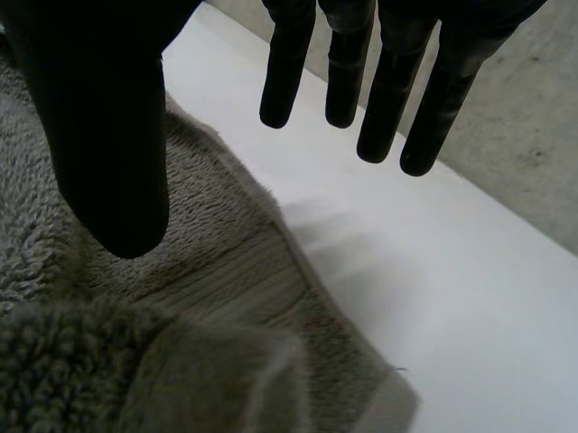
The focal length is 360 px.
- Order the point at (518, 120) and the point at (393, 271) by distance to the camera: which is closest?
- the point at (393, 271)
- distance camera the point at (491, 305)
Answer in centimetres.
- approx. 29.1 cm
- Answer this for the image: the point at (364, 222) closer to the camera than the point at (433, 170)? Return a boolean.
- true
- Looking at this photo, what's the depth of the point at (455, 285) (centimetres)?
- approx. 28.9 cm
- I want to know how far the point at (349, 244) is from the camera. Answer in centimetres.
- approx. 26.7 cm
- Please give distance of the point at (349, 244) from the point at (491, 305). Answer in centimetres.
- approx. 13.6 cm
